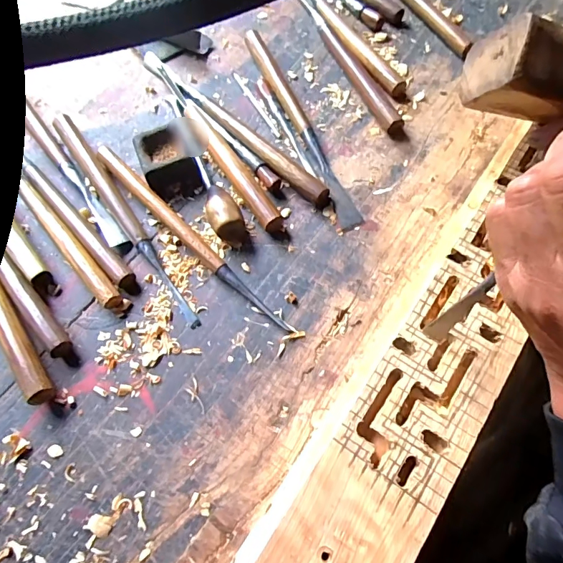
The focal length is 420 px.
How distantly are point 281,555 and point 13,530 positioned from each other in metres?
0.181

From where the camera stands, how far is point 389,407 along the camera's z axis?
264 millimetres

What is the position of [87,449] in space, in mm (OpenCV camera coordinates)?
(-136, 118, 293)

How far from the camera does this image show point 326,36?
0.444 metres

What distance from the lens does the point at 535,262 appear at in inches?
7.14

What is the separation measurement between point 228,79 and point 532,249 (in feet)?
1.189

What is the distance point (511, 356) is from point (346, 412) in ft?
0.378

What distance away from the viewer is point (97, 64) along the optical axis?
45.8 cm

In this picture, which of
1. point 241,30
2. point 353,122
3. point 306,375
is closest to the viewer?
point 306,375

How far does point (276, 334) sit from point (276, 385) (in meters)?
0.038

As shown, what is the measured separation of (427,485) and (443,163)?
267mm

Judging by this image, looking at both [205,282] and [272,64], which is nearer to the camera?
[205,282]

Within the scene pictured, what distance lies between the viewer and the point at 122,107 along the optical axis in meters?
0.425

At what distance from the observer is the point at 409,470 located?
0.249 m

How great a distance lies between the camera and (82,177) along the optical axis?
380 millimetres

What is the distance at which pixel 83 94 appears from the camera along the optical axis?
43.6 cm

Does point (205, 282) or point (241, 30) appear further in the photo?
point (241, 30)

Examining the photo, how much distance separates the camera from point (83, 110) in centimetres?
42.4

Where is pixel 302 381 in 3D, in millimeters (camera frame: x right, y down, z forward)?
(15, 72, 302)

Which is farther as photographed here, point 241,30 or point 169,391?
point 241,30

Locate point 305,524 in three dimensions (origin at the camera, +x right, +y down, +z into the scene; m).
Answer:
(0.014, 0.140, 0.240)

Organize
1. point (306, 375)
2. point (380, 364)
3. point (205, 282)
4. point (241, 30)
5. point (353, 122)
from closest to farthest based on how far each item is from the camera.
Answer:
point (380, 364), point (306, 375), point (205, 282), point (353, 122), point (241, 30)

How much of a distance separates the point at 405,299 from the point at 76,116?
0.367 m
